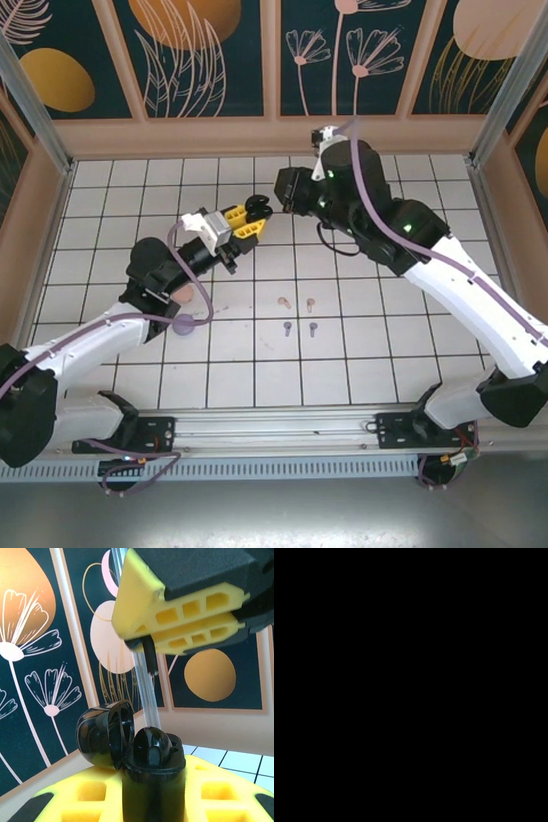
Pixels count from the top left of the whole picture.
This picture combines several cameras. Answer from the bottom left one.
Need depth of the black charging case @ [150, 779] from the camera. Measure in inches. 2.5 inches
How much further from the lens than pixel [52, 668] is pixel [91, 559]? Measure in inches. 4.4 inches
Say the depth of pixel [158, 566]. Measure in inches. 3.7 inches
